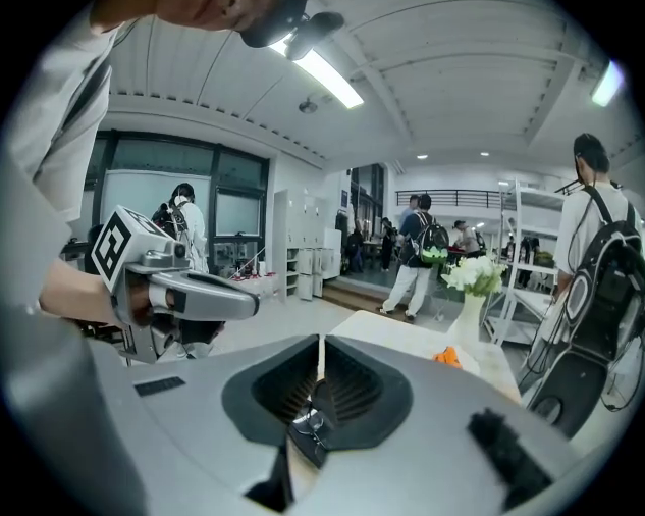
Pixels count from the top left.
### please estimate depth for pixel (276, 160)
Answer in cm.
The depth is 238.3 centimetres.

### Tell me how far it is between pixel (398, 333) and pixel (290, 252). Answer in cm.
I'd say 221.7 centimetres.

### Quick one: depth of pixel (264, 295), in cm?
About 233.3 centimetres.

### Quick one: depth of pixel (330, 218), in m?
Pixel (330, 218) sits about 3.371 metres away.

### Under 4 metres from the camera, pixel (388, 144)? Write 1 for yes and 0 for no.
1

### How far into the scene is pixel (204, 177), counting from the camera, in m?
1.893 metres, roughly.

